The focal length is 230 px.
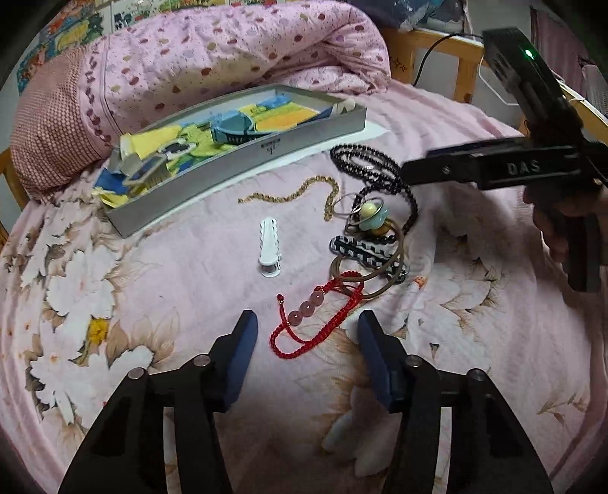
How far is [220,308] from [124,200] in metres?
0.192

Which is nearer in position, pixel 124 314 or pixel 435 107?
pixel 124 314

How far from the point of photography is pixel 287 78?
421 millimetres

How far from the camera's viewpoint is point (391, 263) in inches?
5.87

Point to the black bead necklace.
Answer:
(380, 171)

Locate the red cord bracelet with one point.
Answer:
(315, 323)

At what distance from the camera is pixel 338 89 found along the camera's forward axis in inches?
17.05

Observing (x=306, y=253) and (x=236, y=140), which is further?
(x=236, y=140)

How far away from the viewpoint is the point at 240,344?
90 millimetres

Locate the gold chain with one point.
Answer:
[293, 196]

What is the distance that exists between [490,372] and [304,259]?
14.4cm

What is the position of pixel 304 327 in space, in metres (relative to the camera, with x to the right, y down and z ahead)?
(0.000, 0.039, 0.124)

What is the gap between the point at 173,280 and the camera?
0.145 meters

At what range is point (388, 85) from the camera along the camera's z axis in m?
0.447

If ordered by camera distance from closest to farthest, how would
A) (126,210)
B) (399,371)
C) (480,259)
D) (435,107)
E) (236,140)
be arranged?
(399,371) < (480,259) < (126,210) < (236,140) < (435,107)

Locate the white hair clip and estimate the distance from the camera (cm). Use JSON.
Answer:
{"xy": [270, 247], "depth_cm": 16.4}

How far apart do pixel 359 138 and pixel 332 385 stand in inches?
11.67

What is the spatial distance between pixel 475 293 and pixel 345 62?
566mm

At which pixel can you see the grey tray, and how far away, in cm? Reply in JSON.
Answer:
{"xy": [243, 167], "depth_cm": 22.8}

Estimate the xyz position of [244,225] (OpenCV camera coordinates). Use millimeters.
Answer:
(-49, -25, 181)

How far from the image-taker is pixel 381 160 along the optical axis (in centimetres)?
24.2

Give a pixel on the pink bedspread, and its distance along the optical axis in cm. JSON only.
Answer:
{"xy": [190, 289], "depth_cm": 14.0}

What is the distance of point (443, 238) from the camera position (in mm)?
163
